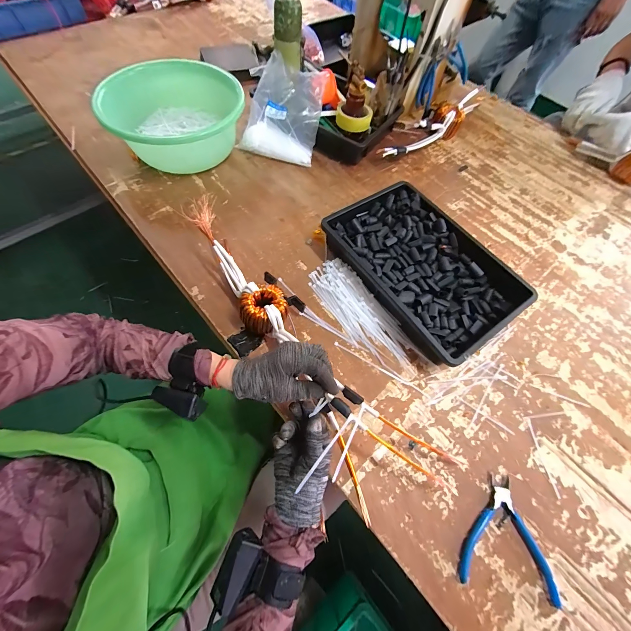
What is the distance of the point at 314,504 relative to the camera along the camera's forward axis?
1.124 ft

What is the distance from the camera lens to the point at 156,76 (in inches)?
27.35

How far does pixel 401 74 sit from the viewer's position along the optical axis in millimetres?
692

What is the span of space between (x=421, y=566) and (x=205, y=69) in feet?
3.559

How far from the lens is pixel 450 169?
0.773 metres

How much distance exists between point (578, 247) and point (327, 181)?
62.5cm

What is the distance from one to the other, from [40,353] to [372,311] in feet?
1.530

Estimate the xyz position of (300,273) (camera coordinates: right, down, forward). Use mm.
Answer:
(-31, -87, 582)

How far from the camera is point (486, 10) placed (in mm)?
689

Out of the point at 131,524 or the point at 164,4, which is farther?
the point at 164,4

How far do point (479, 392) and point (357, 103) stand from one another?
29.47 inches

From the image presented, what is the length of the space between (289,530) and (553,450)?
17.32 inches

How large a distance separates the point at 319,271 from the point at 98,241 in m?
1.407

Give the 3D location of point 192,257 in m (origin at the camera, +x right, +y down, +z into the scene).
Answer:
(-0.260, -0.123, 0.583)

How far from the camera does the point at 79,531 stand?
0.774 ft

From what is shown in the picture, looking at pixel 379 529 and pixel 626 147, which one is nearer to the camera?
pixel 379 529

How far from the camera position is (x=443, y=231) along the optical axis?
57.8 centimetres

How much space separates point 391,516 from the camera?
1.308ft

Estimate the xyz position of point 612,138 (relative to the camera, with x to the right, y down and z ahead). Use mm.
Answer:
(786, -470, 733)

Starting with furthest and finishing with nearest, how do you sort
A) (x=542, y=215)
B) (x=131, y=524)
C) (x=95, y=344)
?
(x=542, y=215)
(x=95, y=344)
(x=131, y=524)

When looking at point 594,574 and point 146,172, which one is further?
point 146,172

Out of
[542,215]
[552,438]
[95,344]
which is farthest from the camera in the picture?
[542,215]

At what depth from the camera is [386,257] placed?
56.8 centimetres
